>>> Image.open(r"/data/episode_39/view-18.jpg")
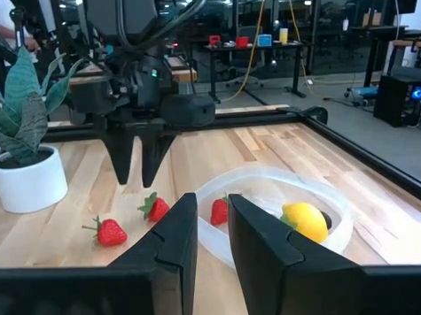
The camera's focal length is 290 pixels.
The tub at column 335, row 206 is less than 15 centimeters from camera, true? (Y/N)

N

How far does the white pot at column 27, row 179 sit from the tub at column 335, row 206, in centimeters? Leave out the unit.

41.5

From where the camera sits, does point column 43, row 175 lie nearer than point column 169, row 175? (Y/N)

Y

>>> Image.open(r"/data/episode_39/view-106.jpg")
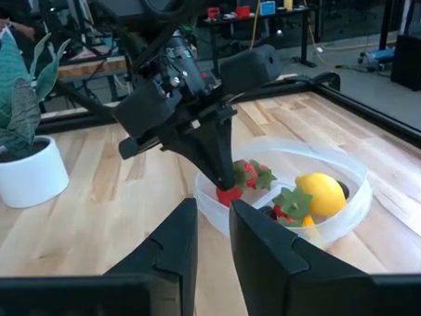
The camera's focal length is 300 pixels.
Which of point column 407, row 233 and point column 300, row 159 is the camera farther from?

point column 300, row 159

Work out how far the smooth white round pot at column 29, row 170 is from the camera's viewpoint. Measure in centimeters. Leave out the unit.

40.3

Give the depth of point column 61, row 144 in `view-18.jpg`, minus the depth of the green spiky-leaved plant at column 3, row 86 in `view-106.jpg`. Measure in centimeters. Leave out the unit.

24.6

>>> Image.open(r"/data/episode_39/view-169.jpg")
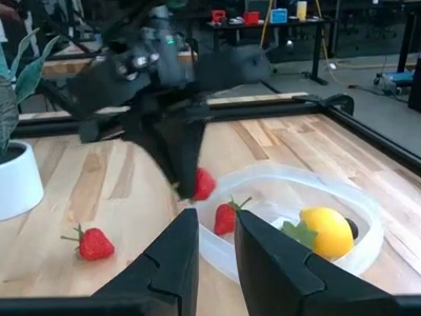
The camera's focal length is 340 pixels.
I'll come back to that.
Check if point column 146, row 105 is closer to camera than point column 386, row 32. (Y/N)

Y

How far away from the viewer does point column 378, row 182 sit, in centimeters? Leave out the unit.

48.3

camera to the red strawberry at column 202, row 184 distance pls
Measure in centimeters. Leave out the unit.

32.0

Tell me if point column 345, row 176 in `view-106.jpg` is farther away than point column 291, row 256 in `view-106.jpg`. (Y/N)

Y

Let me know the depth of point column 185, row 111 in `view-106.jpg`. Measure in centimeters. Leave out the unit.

28.6

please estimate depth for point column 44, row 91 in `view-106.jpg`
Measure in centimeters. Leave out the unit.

41.2

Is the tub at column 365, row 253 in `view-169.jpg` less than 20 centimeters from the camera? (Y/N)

N

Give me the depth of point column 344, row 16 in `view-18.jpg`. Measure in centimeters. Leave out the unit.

406.7

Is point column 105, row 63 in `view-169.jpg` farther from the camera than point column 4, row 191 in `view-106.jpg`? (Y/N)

N

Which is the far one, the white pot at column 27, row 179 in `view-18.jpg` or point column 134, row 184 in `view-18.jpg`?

point column 134, row 184 in `view-18.jpg`

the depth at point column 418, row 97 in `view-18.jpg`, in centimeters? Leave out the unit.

295.2

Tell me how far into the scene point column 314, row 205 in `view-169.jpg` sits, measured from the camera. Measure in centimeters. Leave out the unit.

40.2

